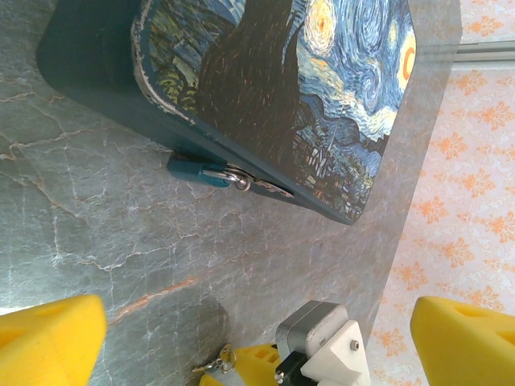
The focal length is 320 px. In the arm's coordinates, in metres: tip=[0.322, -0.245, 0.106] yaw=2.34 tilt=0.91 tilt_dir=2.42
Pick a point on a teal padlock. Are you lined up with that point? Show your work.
Teal padlock: pixel (197, 171)
Going straight down, the gripper lands at: (101, 223)
Offset right in the image ≈ 0.041 m
Offset up in the image ≈ 0.019 m
Image right, in the arm's axes = (cos(yaw), sin(yaw)) = (cos(2.34), sin(2.34)) = (-0.696, 0.718)
Image up, in the arm's axes = (-sin(yaw), cos(yaw)) = (-0.718, -0.696)
Move = offset right * image right + offset up * image up = 0.041 * (-0.696, 0.718) + 0.019 * (-0.718, -0.696) = (-0.042, 0.016) m
New position = tip + move = (0.322, -0.245) + (-0.042, 0.016) = (0.280, -0.229) m
Distance to move = sqrt((-0.042)^2 + 0.016^2) = 0.045 m
Lined up (within 0.02 m)? 0.045 >= 0.02, so no
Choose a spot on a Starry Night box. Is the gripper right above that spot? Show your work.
Starry Night box: pixel (282, 88)
Going straight down, the gripper lands at: (101, 223)
Offset right in the image ≈ 0.039 m
Offset up in the image ≈ 0.059 m
Image right, in the arm's axes = (cos(yaw), sin(yaw)) = (cos(2.34), sin(2.34)) = (-0.696, 0.718)
Image up, in the arm's axes = (-sin(yaw), cos(yaw)) = (-0.718, -0.696)
Move = offset right * image right + offset up * image up = 0.039 * (-0.696, 0.718) + 0.059 * (-0.718, -0.696) = (-0.070, -0.013) m
New position = tip + move = (0.322, -0.245) + (-0.070, -0.013) = (0.252, -0.258) m
Distance to move = sqrt((-0.070)^2 + (-0.013)^2) = 0.071 m
Lined up (within 0.02 m)? 0.071 >= 0.02, so no
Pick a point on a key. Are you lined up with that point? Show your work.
Key: pixel (227, 353)
Going straight down, the gripper lands at: (101, 223)
Offset right in the image ≈ 0.070 m
Offset up in the image ≈ -0.145 m
Image right, in the arm's axes = (cos(yaw), sin(yaw)) = (cos(2.34), sin(2.34)) = (-0.696, 0.718)
Image up, in the arm's axes = (-sin(yaw), cos(yaw)) = (-0.718, -0.696)
Move = offset right * image right + offset up * image up = 0.070 * (-0.696, 0.718) + (-0.145) * (-0.718, -0.696) = (0.055, 0.151) m
New position = tip + move = (0.322, -0.245) + (0.055, 0.151) = (0.377, -0.094) m
Distance to move = sqrt(0.055^2 + 0.151^2) = 0.161 m
Lined up (within 0.02 m)? 0.161 >= 0.02, so no
